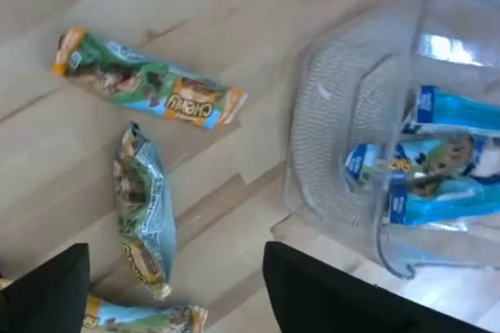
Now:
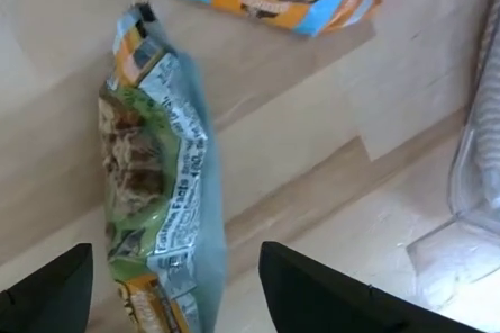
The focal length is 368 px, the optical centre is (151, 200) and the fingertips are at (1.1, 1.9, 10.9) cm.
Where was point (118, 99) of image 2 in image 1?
[123, 161]
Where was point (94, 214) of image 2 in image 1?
[111, 214]
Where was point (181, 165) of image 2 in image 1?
[152, 190]
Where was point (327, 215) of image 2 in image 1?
[227, 212]
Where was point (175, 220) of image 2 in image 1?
[150, 215]
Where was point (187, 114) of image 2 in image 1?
[154, 167]
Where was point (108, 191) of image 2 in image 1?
[118, 203]
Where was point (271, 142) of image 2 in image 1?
[195, 177]
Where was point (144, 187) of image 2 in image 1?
[135, 200]
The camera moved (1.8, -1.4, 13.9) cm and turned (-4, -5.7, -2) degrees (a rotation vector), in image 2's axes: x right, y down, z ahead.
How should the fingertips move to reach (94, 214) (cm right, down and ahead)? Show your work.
Match in image 1: (111, 214)
Lens distortion: small
Corrected for the turn = (111, 214) rotated by (4, 5.7, 2) degrees = (148, 188)
Shift in x = 148 - 94 = 54 px
Pixels from centre = 148 - 151 = -3 px
Depth = (focal length · move right - pixels from centre · move ahead) / shift = (368 · 1.8 - (-3) · 13.9) / 54 = (662.4 - (-41.7)) / 54 = 704.1 / 54 = 13.0 cm
Right of the camera = (x - centre x) · depth / focal length = (94 - 151) · 13.0 / 368 = -2.0 cm
Down from the camera = (y - centre y) · depth / focal length = (214 - 200) · 13.0 / 368 = 0.5 cm
From the fingertips = (right, down, depth) - fingertips = (-2.0, 0.5, 13.0) - (1.1, 1.9, 10.9) = (-3.1, -1.4, 2.1) cm
Between the fingers? no
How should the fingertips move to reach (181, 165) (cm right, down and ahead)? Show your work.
Match in image 1: (152, 190)
Lens distortion: small
Corrected for the turn = (152, 190) rotated by (4, 5.7, 2) degrees = (190, 165)
Shift in x = 190 - 181 = 9 px, too small to triangulate
Depth by eye ≈ 11.2 cm
Right of the camera = (x - centre x) · depth / focal length = (181 - 151) · 11.2 / 368 = 0.9 cm
Down from the camera = (y - centre y) · depth / focal length = (165 - 200) · 11.2 / 368 = -1.1 cm
From the fingertips = (right, down, depth) - fingertips = (0.9, -1.1, 11.2) - (1.1, 1.9, 10.9) = (-0.2, -3.0, 0.3) cm
Between the fingers? no
